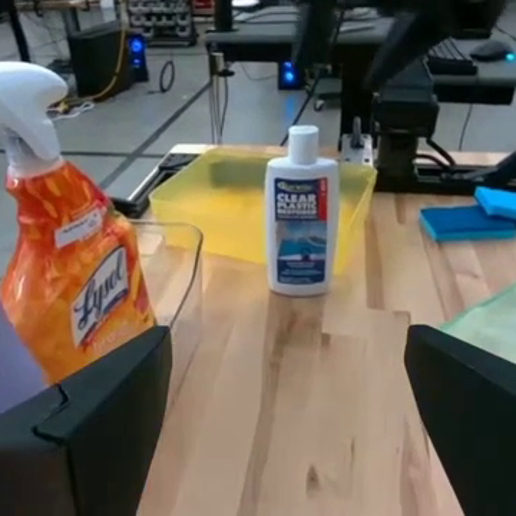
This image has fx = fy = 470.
### If a laser pointer held at the orange spray bottle at x=75, y=298 put its dot on the small white bottle at x=300, y=179, in which direction across the image was it shining, left or right?
1) left 2) right
2

### When the orange spray bottle at x=75, y=298 is dragged toward the photo's centre, which side of it trails, right or left?
1) left 2) right
1

